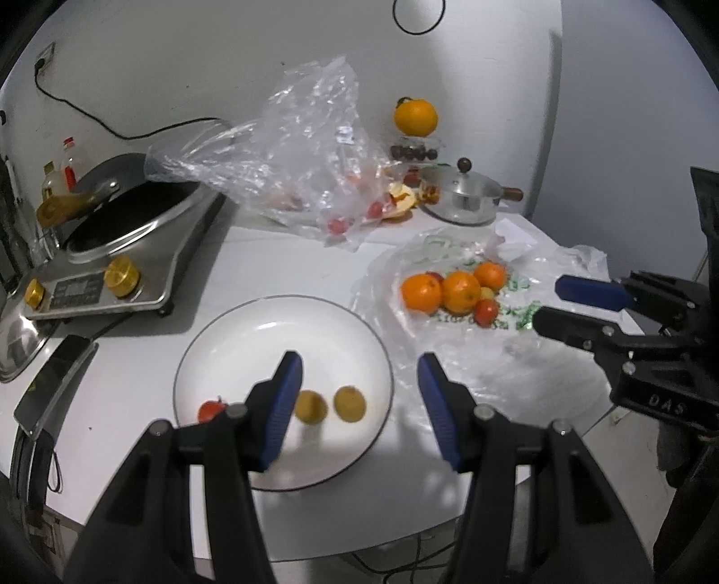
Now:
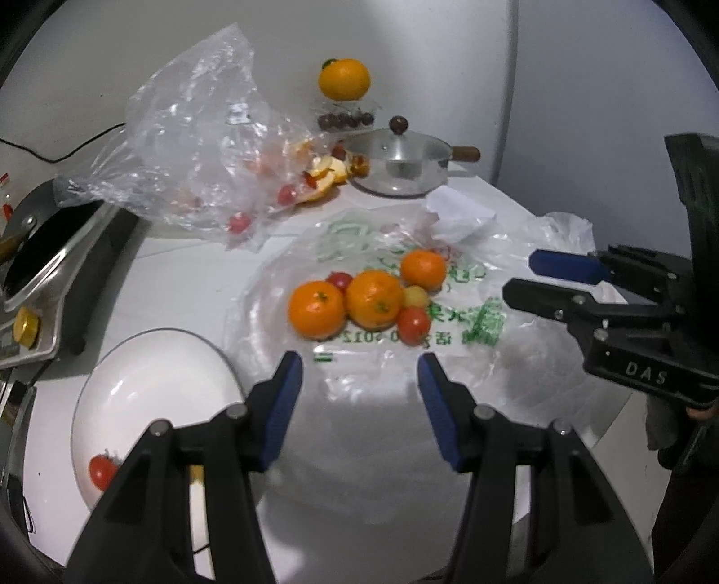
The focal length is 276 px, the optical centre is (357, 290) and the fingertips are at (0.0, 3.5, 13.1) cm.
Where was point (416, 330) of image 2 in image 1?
[490, 315]
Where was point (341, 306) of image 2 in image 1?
[440, 293]
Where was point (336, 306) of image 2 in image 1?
[438, 292]
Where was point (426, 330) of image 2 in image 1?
[495, 316]
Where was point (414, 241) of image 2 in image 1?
[486, 255]
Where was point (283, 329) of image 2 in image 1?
[401, 304]
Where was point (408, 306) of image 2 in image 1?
[483, 299]
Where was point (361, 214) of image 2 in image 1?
[449, 231]
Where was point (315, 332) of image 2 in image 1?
[422, 310]
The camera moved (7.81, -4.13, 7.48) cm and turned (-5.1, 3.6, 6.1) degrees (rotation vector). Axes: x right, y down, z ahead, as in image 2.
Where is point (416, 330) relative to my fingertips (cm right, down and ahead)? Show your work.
Same point in image 1: (490, 315)
Lens distortion: too large to triangulate
Depth by eye ≈ 19.6 cm
Right of the camera ≈ 4.3 cm
Down from the camera ≈ 3.0 cm
Offset = (right, down, depth) - fingertips = (4.3, 3.0, 19.6) - (0.0, 3.5, 13.1) = (4.3, -0.5, 6.5) cm
If I closed now, would that point be between the fingertips? no
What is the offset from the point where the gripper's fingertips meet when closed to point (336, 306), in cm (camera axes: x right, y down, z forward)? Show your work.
Same point in image 1: (438, 292)
Lens distortion: small
Without the rotation = (438, 292) rotated by (5.1, -3.6, -6.1) degrees = (418, 260)
Disparity in x = 418 - 336 = 82 px
Pixels from centre = 418 - 357 = 61 px
Depth = (focal length × move right - pixels from centre × move ahead) / disparity = (276 × 7.81 - 61 × 7.48) / 82 = (2155.56 - 456.28) / 82 = 1699.28 / 82 = 20.7 cm
Right of the camera = (x - centre x) × depth / focal length = (336 - 357) × 20.7 / 276 = -1.6 cm
Down from the camera = (y - centre y) × depth / focal length = (306 - 290) × 20.7 / 276 = 1.2 cm
Offset = (right, down, depth) - fingertips = (-1.6, 1.2, 20.7) - (0.0, 3.5, 13.1) = (-1.6, -2.3, 7.6) cm
If I closed now, would that point be between the fingertips? no
